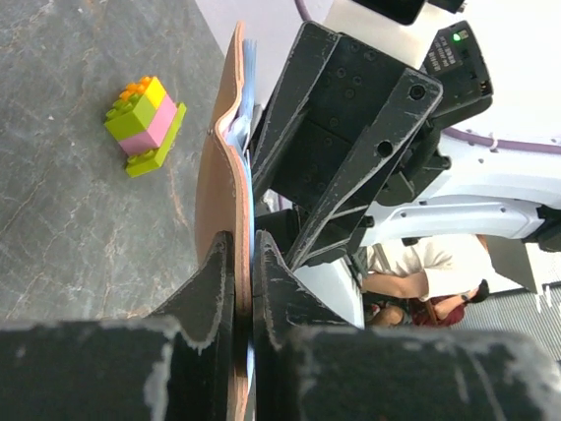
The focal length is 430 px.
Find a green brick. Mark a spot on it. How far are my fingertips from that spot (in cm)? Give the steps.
Where the fingertips would meet: pixel (245, 239), depth ≈ 14.9 cm
Green brick: pixel (129, 116), depth ≈ 34.5 cm
Ahead = object depth - fingertip depth = 34.5 - 14.9 = 19.6 cm
Right of the fingertips ≈ -9.7 cm
Down from the fingertips ≈ -7.5 cm
Straight-line distance = √(ahead² + right² + down²) = √(19.6² + (-9.7)² + (-7.5)²) = 23.1 cm
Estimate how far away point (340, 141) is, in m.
0.244
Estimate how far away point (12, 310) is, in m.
0.236
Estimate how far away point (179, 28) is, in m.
0.541
